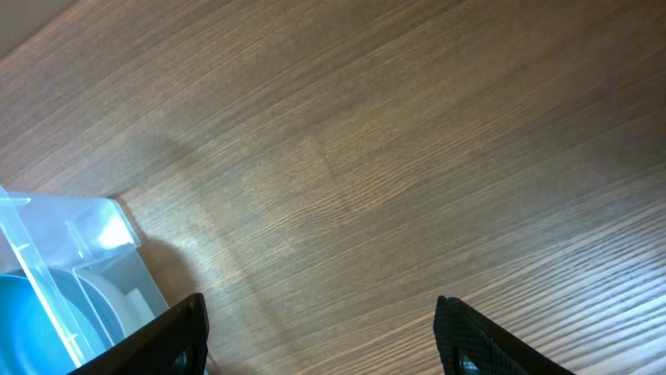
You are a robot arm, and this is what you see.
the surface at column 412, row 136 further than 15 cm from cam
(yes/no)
Yes.

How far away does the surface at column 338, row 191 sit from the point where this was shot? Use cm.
Maybe 35.4 cm.

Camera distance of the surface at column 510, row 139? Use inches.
The camera is 12.9 in from the surface at column 510, row 139.

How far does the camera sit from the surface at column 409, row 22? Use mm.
I'd estimate 342 mm.

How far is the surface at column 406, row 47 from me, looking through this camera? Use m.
Around 0.342 m.

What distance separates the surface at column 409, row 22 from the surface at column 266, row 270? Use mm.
Estimated: 299 mm.

